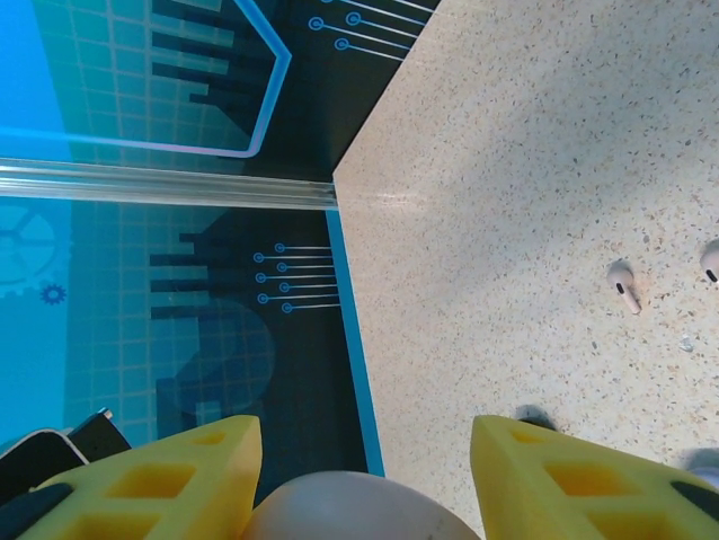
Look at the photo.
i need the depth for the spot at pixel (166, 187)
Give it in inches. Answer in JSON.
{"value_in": 28.5}
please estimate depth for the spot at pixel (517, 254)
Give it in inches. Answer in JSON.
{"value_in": 15.5}
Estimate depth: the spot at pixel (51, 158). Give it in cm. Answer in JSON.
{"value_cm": 64.7}
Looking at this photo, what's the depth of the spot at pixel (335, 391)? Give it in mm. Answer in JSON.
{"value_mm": 726}
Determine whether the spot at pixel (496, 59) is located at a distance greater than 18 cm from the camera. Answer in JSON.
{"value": true}
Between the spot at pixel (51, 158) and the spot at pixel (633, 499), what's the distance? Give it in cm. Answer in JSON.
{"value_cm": 79.1}
